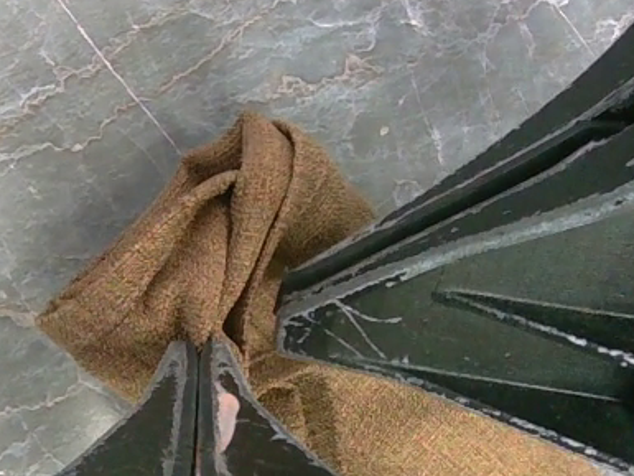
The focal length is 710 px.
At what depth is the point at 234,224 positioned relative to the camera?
0.503 feet

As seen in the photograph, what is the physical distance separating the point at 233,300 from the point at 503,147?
0.204ft

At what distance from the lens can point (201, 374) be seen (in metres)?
0.121

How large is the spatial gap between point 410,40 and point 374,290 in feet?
0.411

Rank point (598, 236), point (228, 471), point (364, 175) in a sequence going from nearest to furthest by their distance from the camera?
1. point (228, 471)
2. point (598, 236)
3. point (364, 175)

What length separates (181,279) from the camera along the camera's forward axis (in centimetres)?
14.5

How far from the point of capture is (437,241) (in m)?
0.135

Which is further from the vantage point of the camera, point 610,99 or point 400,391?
point 400,391

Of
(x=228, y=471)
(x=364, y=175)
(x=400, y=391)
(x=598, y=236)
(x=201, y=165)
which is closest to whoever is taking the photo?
(x=228, y=471)

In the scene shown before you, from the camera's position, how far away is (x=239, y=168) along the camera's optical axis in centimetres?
16.0

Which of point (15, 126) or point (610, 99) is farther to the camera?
point (15, 126)

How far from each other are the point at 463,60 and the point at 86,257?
14.1 cm

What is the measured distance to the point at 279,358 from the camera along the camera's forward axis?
0.162 meters

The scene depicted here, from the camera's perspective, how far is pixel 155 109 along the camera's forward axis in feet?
0.641

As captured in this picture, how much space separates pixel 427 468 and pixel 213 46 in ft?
0.437

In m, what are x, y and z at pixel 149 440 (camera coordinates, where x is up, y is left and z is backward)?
(-0.026, 0.022, -0.089)

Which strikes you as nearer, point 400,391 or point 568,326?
point 568,326

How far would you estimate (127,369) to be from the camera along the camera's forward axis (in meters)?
0.148

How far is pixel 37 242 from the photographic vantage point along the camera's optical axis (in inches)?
6.96

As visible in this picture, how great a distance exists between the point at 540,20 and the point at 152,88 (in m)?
0.144

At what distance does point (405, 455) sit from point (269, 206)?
86 mm

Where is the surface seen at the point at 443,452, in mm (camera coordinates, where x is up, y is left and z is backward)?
(-60, -35, -205)

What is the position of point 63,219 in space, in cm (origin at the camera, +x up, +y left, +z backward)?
(0.5, 6.7, -18.1)
